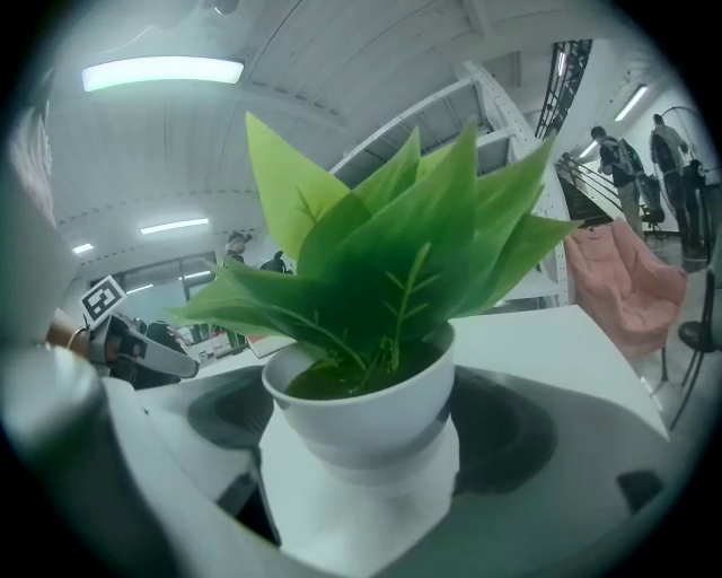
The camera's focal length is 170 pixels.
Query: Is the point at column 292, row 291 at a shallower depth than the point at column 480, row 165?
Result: yep
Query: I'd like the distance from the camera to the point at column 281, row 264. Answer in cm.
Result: 95.2 cm
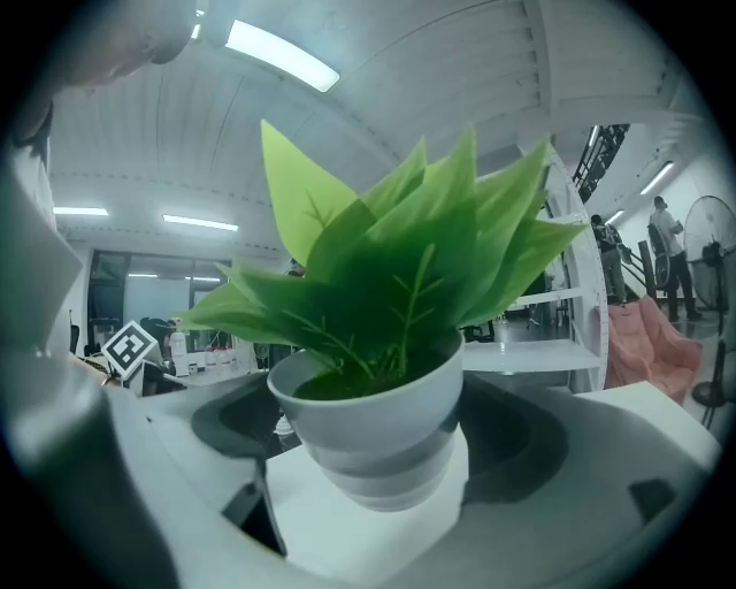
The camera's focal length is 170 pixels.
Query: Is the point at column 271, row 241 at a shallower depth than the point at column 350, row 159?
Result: nope
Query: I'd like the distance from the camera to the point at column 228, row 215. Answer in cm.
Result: 232.3 cm
